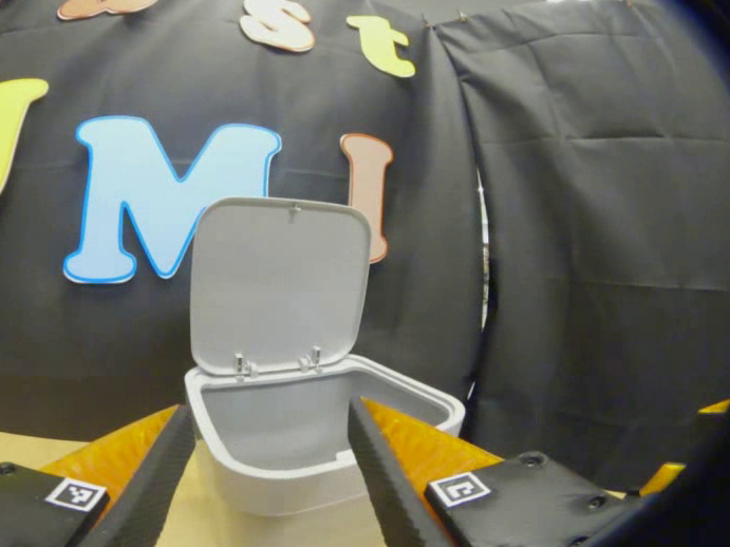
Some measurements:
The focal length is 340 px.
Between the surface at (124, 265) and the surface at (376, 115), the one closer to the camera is the surface at (124, 265).
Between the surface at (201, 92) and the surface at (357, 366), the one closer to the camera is the surface at (357, 366).
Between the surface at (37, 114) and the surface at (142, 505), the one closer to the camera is the surface at (142, 505).
